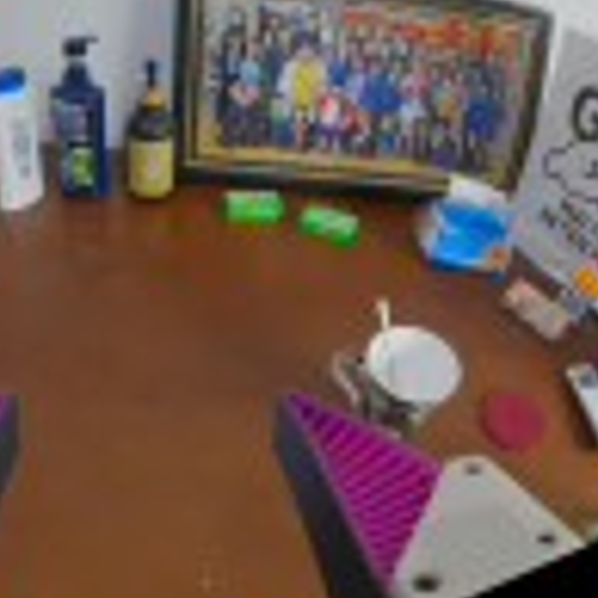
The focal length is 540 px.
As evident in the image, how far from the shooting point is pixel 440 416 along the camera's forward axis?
1.893ft

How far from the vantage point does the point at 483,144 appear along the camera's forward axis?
2.834ft

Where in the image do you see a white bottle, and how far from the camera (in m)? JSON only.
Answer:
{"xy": [9, 138], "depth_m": 0.623}

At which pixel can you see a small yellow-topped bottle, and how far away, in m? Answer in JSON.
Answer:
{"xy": [151, 151], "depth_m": 0.712}

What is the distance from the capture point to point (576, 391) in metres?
0.615

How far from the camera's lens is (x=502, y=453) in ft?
1.800

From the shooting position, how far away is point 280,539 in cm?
44.5

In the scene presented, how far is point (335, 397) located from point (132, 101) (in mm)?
583

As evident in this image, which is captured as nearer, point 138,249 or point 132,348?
point 132,348

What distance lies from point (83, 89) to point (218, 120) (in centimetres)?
22.3

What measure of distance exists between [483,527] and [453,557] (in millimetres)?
11

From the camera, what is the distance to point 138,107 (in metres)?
0.689

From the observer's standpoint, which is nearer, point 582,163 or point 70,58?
point 70,58

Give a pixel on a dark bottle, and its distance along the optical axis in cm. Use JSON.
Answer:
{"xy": [77, 120], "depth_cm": 65.4}

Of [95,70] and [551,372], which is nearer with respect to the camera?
[551,372]

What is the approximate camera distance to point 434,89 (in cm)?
80.1

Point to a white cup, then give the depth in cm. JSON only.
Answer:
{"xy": [403, 366], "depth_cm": 54.6}

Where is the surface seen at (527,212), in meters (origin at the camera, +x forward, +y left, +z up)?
(0.810, -0.377, 0.117)

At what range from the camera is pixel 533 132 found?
85.1cm

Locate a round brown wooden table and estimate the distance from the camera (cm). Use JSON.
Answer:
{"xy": [107, 342], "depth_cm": 56.7}

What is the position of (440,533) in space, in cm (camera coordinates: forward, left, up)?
(9.4, -3.0, -4.5)

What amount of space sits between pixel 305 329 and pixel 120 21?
1.789 ft
